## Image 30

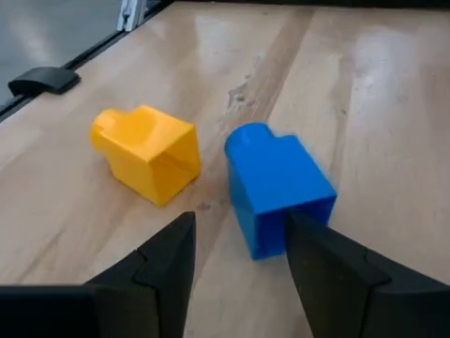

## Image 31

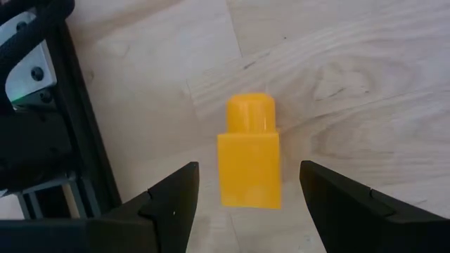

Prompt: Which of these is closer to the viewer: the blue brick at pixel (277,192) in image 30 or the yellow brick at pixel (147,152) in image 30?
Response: the blue brick

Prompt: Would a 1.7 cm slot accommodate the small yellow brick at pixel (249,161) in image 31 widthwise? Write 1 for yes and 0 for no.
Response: 0

